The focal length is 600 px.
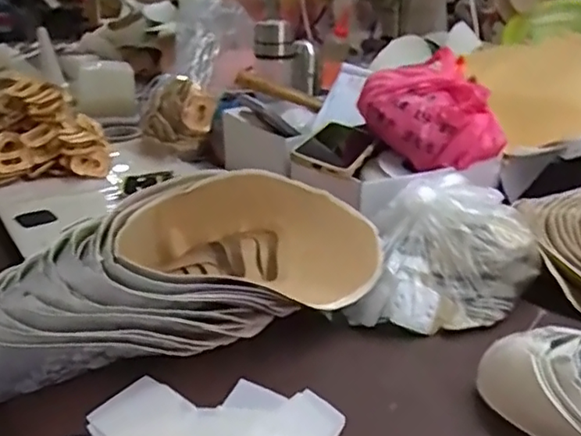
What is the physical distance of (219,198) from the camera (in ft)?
1.969

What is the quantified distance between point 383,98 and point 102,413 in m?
0.502

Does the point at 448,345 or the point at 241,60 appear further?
the point at 241,60

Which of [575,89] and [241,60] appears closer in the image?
[575,89]

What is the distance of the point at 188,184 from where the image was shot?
1.921 feet

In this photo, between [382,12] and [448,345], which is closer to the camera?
[448,345]

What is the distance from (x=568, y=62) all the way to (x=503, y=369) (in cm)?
60.1

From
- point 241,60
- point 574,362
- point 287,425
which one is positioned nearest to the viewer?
point 574,362

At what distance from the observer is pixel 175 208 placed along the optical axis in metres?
0.589

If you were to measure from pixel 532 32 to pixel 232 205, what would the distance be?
0.838 m

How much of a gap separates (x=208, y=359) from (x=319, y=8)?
2.930 feet

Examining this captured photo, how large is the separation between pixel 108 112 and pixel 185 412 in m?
0.962

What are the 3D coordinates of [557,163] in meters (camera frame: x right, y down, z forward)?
(0.366, -0.074, 0.824)

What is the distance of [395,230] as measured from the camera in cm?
60.8

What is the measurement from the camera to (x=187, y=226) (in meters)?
0.601

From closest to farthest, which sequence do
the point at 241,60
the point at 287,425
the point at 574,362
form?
the point at 574,362
the point at 287,425
the point at 241,60

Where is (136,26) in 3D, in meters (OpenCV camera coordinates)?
(-0.396, -0.490, 1.544)

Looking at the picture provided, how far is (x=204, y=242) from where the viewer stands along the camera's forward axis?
61.6 centimetres

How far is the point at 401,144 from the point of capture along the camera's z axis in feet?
2.487

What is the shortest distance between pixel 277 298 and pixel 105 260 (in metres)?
0.159

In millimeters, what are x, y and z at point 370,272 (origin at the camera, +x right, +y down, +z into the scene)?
(78, 53, 589)

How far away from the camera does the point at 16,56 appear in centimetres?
178.8

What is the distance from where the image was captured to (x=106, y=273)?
526 millimetres
